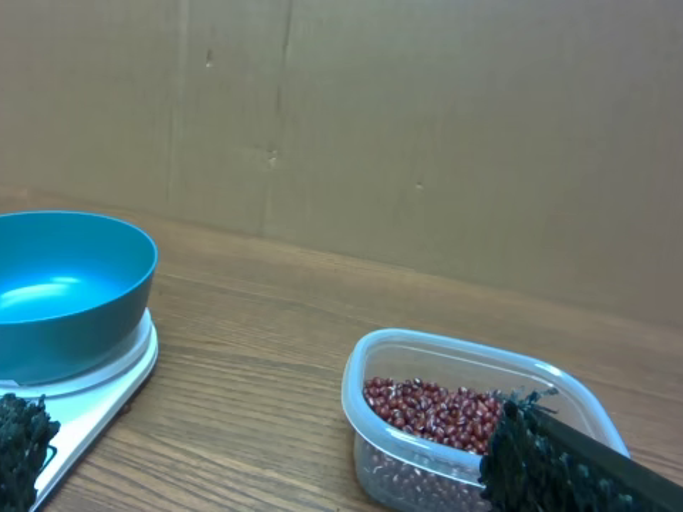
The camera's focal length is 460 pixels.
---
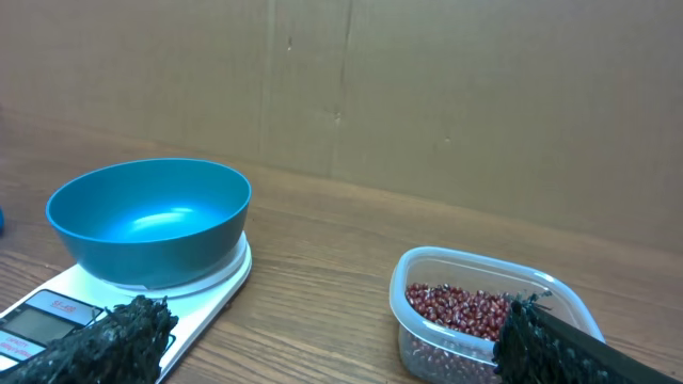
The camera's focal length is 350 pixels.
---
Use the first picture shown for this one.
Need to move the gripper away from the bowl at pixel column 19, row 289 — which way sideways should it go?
Right
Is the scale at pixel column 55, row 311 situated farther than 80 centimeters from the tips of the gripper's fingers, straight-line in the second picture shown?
No
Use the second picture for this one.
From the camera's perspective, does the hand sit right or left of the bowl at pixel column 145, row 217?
Right
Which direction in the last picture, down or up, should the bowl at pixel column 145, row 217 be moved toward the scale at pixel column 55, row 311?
Down
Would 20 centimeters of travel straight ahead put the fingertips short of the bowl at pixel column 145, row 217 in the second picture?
Yes
